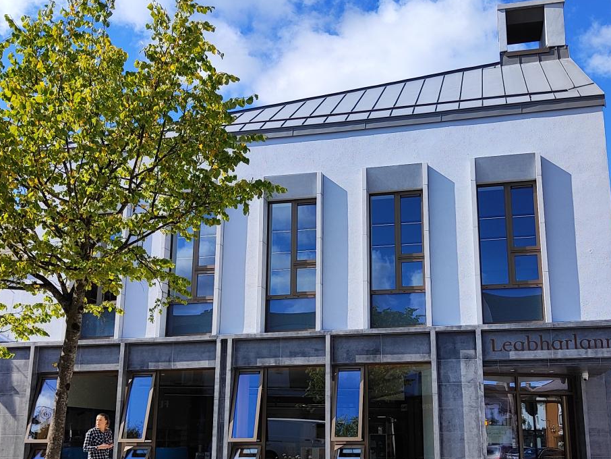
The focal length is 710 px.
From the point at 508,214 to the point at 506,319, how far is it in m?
2.65

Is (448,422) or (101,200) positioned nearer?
(101,200)

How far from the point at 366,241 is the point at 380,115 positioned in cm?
407

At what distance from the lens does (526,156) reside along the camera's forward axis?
1754 centimetres

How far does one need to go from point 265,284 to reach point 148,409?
173 inches

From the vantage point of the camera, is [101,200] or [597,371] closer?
[101,200]

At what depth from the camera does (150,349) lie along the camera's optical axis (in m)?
19.0

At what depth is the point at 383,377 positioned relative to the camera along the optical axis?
675 inches

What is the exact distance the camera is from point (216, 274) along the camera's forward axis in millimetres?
18983

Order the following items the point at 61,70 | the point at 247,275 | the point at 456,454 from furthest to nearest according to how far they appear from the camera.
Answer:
the point at 247,275 → the point at 456,454 → the point at 61,70

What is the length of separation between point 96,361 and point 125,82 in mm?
11761

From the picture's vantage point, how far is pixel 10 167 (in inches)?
360

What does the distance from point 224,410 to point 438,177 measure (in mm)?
8029

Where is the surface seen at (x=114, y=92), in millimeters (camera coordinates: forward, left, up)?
(9231, 2394, 1723)

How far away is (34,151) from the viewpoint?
9518mm

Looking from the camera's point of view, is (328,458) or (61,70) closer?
(61,70)

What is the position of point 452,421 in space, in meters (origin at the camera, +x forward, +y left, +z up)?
(16.09, -3.41, -4.46)

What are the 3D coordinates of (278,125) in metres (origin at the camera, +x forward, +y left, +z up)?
(21.08, 0.76, 3.04)

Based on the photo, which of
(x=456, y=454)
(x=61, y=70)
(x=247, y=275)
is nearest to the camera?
(x=61, y=70)

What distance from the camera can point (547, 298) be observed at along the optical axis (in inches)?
640

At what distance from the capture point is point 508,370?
16956 millimetres

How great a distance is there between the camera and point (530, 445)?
17.0 m

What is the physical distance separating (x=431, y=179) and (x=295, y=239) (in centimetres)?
395
